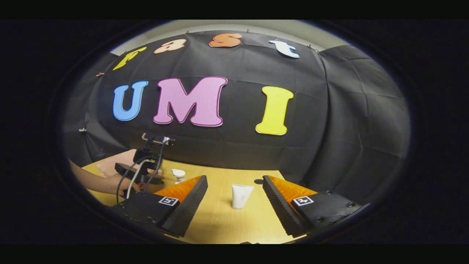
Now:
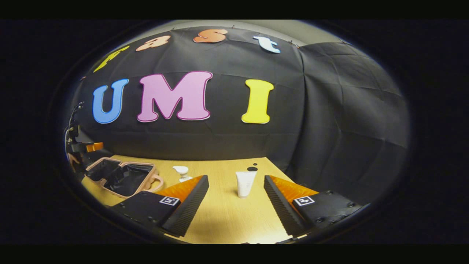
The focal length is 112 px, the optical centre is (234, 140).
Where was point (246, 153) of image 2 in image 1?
[257, 164]
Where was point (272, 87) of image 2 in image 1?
[291, 95]
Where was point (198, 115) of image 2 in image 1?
[211, 122]
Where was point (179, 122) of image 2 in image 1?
[192, 127]
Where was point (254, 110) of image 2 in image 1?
[270, 120]
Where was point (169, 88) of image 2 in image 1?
[184, 92]
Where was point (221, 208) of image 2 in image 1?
[211, 217]
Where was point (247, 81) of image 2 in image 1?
[264, 88]
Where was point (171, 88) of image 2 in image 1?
[186, 92]
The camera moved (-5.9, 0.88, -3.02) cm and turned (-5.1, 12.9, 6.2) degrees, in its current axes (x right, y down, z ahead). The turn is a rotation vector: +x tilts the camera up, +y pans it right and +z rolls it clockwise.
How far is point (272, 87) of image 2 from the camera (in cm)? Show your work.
In image 1: (291, 95)
Lens distortion: too large to triangulate
Estimated depth ≈ 50.3 cm
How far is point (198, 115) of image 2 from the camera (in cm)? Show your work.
In image 1: (211, 122)
Lens distortion: too large to triangulate
Estimated depth ≈ 47.7 cm
